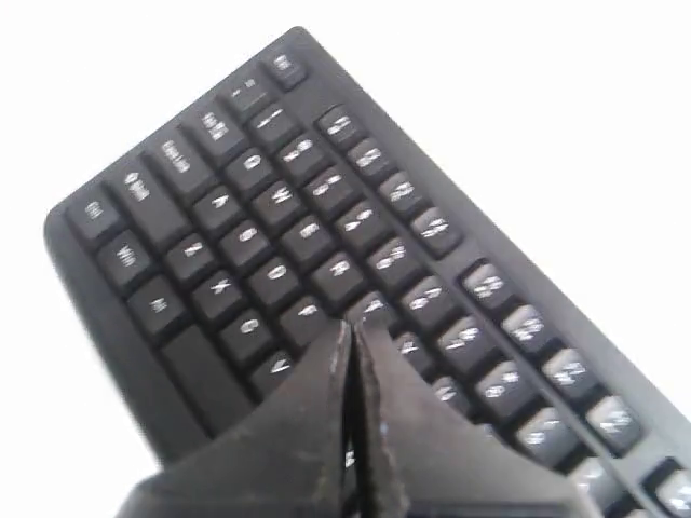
[request] distance from camera to the spot at pixel 65,214?
[reply] 8.4 inches
[request] Could you work out the distance between the spot at pixel 65,214 and the spot at pixel 195,303?
[reply] 2.7 inches
[request] Find the depth of the spot at pixel 209,369.
[reply] 7.3 inches
[request] How much distance separates the camera from the spot at pixel 633,337?
[reply] 7.8 inches
[request] From the camera, how far is the spot at pixel 557,369?
[reply] 6.8 inches
